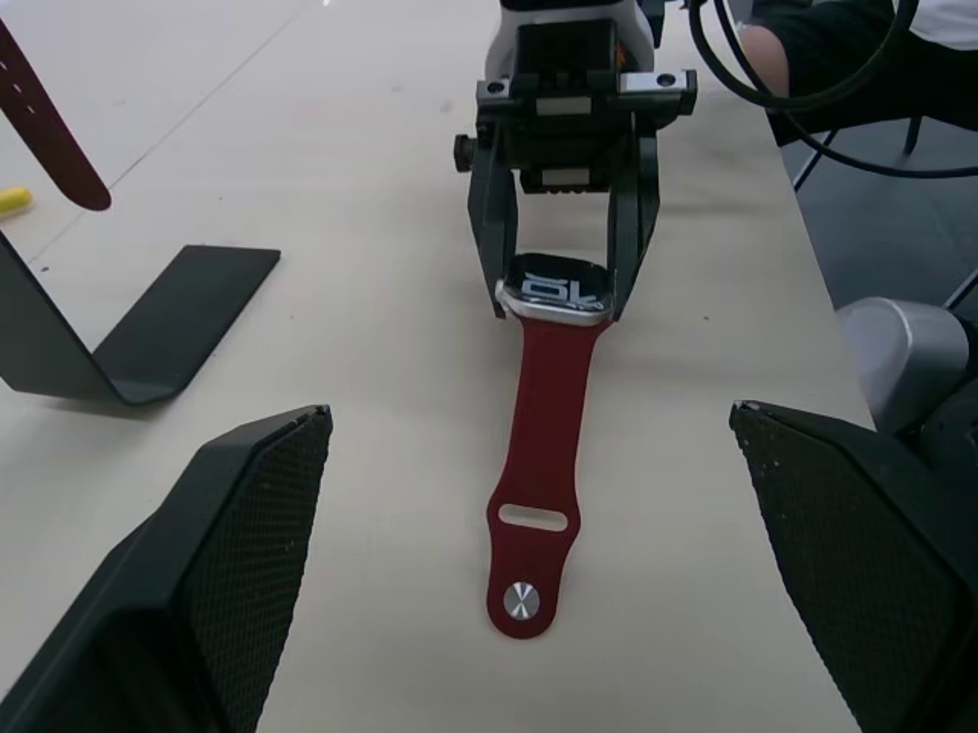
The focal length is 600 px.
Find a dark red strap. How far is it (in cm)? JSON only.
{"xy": [538, 474], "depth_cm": 19.9}
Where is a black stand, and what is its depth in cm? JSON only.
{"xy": [164, 339], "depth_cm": 29.2}
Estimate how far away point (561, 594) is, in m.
0.18
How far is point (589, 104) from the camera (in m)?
0.20
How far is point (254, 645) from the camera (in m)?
0.07
